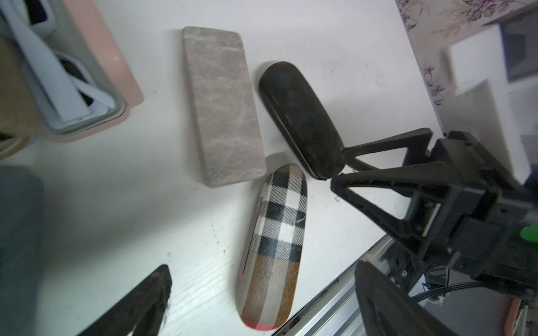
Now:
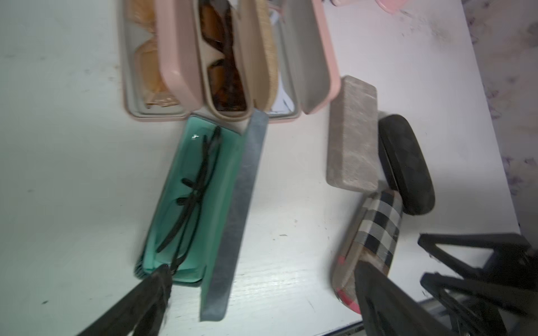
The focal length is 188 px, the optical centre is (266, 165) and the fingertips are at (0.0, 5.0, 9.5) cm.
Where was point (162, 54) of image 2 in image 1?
out of view
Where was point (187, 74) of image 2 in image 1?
out of view
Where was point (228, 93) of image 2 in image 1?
out of view
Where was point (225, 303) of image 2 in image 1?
out of view
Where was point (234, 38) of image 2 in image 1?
out of view
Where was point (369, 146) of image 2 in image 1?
[243, 121]
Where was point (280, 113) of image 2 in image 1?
[91, 118]
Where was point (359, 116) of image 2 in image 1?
[219, 83]
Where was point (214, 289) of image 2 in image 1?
out of view
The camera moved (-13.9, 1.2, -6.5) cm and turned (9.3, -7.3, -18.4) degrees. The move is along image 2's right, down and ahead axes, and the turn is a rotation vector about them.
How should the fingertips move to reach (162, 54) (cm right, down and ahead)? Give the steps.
In image 1: out of view, so can't triangulate
Depth ≈ 15.0 cm
Right of the camera ≈ -8.3 cm
Down from the camera ≈ -8.3 cm
Offset = (right, down, depth) - fingertips = (-8.3, -8.3, 15.0) - (0.0, 5.0, 9.5) = (-8.3, -13.3, 5.5) cm
Would the fingertips close on that exact spot? no
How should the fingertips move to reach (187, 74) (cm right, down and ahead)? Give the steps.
In image 1: out of view, so can't triangulate
Depth ≈ 17.0 cm
Right of the camera ≈ -7.2 cm
Down from the camera ≈ -7.8 cm
Offset = (right, down, depth) - fingertips = (-7.2, -7.8, 17.0) - (0.0, 5.0, 9.5) = (-7.2, -12.8, 7.5) cm
Would the fingertips close on that exact spot? no
